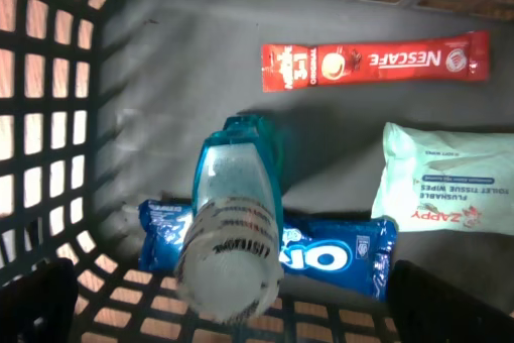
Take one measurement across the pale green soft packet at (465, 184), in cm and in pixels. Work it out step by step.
Real size ≈ 7.2 cm
Opposite edges: (460, 230), (471, 133)
Apparent size = sqrt((471 - 460)^2 + (230 - 133)^2) = 98 px
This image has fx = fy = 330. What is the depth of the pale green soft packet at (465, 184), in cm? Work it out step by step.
Depth = focal length * real size / apparent size = 330 * 7.2 / 98 = 24.2 cm
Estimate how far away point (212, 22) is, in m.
0.247
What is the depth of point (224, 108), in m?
0.259
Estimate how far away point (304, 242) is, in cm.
24.7
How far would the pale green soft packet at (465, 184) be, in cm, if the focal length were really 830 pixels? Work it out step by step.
Depth = focal length * real size / apparent size = 830 * 7.2 / 98 = 61.0 cm
